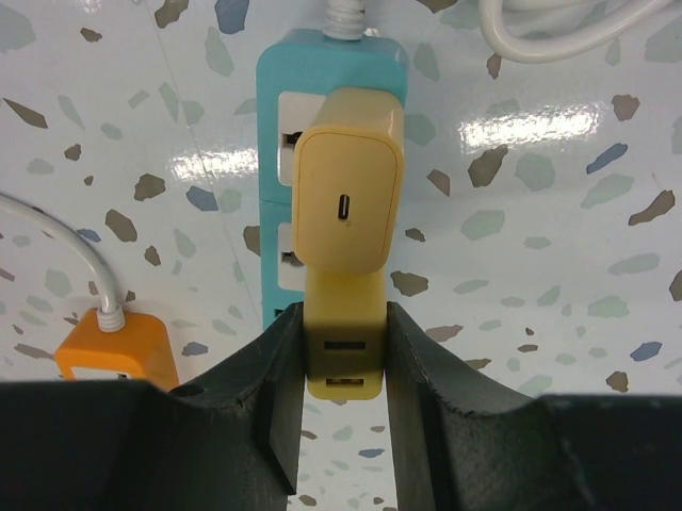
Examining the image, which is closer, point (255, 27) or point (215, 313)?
point (255, 27)

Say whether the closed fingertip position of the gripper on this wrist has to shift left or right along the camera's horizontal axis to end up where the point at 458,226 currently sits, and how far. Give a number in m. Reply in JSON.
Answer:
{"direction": "right", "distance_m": 0.051}

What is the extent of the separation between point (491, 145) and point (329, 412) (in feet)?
0.654

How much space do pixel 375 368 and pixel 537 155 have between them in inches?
4.26

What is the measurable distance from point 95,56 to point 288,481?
171 mm

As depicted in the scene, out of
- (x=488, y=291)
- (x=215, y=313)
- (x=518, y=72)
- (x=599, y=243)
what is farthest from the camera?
(x=215, y=313)

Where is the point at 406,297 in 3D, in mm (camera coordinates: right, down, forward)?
(30, 18, 218)

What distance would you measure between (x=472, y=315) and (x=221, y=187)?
5.55 inches

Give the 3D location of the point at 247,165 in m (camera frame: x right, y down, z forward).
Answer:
(-0.045, -0.042, 0.184)

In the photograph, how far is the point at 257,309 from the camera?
233 mm

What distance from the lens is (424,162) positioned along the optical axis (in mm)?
175

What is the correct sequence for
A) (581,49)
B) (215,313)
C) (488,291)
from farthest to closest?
(215,313) > (488,291) > (581,49)

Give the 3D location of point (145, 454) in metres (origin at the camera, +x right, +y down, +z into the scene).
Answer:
(-0.019, 0.018, 0.038)

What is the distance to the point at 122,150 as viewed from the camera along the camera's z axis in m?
0.186

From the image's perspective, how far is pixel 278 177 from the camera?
151 millimetres

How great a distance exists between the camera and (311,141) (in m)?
0.100

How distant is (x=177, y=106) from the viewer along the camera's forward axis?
0.172 metres

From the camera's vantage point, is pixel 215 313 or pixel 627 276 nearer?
pixel 627 276

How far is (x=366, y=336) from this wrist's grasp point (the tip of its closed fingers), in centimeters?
2.2

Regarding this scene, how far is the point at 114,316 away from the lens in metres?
0.229

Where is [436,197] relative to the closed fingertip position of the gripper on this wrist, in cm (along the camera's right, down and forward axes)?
(3.9, -4.6, 3.4)

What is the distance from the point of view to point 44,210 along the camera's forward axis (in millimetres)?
209

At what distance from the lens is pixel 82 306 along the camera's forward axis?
0.247 meters

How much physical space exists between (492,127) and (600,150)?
0.044 meters

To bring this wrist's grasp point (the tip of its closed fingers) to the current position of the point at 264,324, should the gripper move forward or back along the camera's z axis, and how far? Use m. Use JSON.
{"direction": "forward", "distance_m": 0.046}

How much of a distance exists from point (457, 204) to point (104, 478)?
0.563 feet

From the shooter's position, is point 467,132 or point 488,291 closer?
point 467,132
